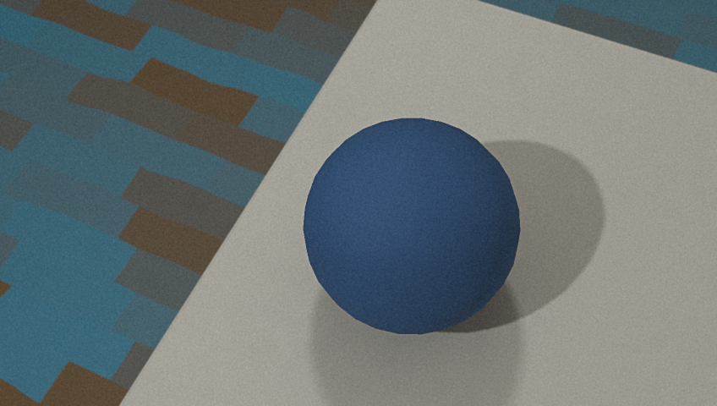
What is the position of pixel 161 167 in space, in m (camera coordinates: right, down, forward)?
(-0.286, -0.051, 1.341)

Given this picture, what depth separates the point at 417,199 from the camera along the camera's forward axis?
25.5 centimetres

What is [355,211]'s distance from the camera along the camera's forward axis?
0.259 meters

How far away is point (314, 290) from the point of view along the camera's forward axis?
12.40 inches

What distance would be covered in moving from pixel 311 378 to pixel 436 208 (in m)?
0.079

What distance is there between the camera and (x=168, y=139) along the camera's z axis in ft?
4.486

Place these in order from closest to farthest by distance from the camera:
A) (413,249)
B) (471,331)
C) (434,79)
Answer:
(413,249) < (471,331) < (434,79)

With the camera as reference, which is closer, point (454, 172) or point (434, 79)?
point (454, 172)

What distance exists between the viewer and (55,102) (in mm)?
1417

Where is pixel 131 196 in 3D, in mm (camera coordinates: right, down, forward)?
(-323, -9, 1317)

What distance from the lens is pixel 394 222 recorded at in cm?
25.5

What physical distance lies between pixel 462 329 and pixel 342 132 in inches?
3.60

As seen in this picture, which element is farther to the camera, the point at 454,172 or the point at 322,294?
the point at 322,294

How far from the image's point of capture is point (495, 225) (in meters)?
0.263

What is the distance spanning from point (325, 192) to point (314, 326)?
0.059m

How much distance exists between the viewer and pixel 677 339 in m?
0.298

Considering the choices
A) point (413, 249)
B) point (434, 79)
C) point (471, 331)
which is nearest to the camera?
point (413, 249)

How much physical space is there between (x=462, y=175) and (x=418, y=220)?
0.019 metres

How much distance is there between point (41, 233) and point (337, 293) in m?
1.111

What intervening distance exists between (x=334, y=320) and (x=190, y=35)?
1233mm

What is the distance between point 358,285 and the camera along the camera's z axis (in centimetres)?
26.3

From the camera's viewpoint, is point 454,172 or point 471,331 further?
point 471,331

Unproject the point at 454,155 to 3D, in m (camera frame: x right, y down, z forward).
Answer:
(0.027, -0.014, 0.264)
